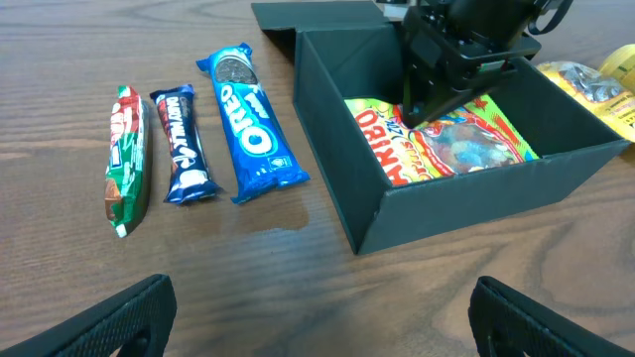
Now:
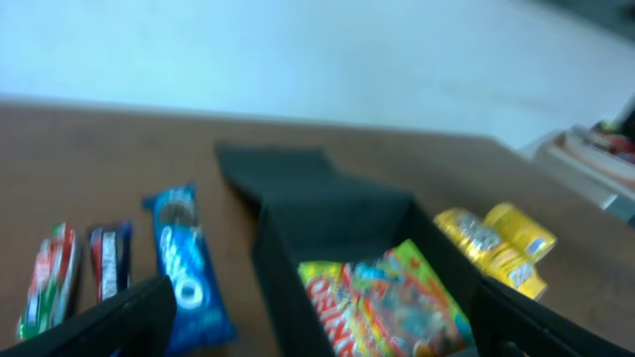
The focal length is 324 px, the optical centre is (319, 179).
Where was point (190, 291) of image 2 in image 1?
[258, 139]
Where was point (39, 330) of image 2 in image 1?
[123, 175]
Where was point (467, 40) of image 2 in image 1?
out of view
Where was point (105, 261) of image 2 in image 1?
[172, 120]
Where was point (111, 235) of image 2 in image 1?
[174, 99]
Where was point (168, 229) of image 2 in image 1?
[227, 86]
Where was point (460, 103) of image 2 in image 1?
out of view
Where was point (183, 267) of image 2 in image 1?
[247, 119]
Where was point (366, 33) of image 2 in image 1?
out of view
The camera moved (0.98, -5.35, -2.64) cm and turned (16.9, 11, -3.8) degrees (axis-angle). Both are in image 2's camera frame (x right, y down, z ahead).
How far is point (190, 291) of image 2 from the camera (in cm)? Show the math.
Match in image 1: (258, 139)
Lens distortion: small
With the camera's turn undone = (258, 139) rotated by (-16.9, -11, 3.8) degrees = (189, 230)
Shift in y = 230 − 291 = -61 px
Pixels from centre = 230 − 179 = 51 px
Depth = (focal length × move down − pixels from centre × move ahead) / shift = (324 × (-5.35) − 51 × (-2.64)) / (-61) = (-1733.4 − (-134.64)) / (-61) = -1598.76 / (-61) = 26.2 cm
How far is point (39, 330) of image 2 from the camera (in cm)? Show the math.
Match in image 1: (123, 175)
Lens distortion: small
With the camera's turn undone = (123, 175) rotated by (-16.9, -11, 3.8) degrees = (12, 262)
Shift in y = 262 − 330 = -68 px
Pixels from centre = 262 − 179 = 83 px
Depth = (focal length × move down − pixels from centre × move ahead) / shift = (324 × (-5.35) − 83 × (-2.64)) / (-68) = (-1733.4 − (-219.12)) / (-68) = -1514.28 / (-68) = 22.3 cm
